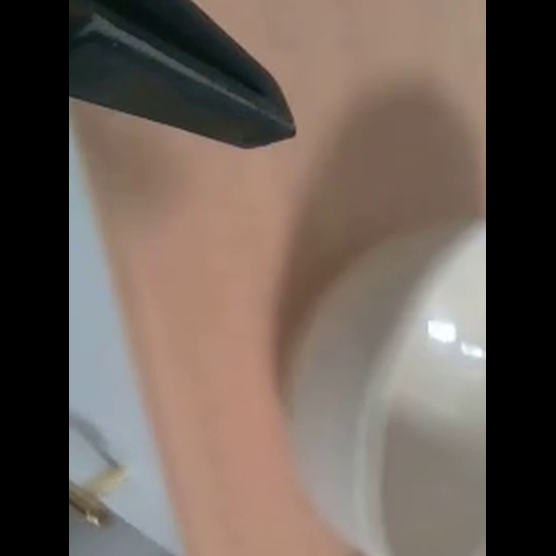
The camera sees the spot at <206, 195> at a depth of 20.5 centimetres.
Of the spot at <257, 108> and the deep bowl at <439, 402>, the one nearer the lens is the spot at <257, 108>.
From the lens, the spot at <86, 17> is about 8.1 centimetres away.
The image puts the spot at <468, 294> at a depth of 26.3 centimetres.
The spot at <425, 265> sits 19.9 centimetres from the camera.
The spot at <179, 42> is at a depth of 9.9 centimetres.
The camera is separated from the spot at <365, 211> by 26.6 centimetres.
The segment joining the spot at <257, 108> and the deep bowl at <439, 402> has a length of 20.0 centimetres.
